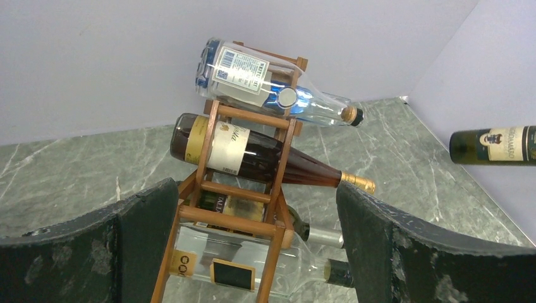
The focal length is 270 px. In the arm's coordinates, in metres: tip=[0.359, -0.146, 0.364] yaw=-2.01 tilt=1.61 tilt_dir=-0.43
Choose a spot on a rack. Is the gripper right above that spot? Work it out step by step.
Rack: at (276, 230)
Going straight down, the gripper lands at: (226, 288)
Error right in the picture ≈ 0.038 m
Error up in the picture ≈ 0.032 m
Picture right, in the arm's axes = (cos(yaw), sin(yaw)) = (cos(-2.01), sin(-2.01)) = (-0.425, -0.905)
Picture up, in the arm's axes = (-sin(yaw), cos(yaw)) = (0.905, -0.425)
Move = error right × picture right + error up × picture up = 0.038 × (-0.425, -0.905) + 0.032 × (0.905, -0.425) = (0.013, -0.048) m
New position = tip + move = (0.359, -0.146) + (0.013, -0.048) = (0.372, -0.194) m
Length of the move = √(0.013² + (-0.048)²) = 0.050 m
Lined up (within 0.02 m)? 0.050 ≥ 0.02, so no
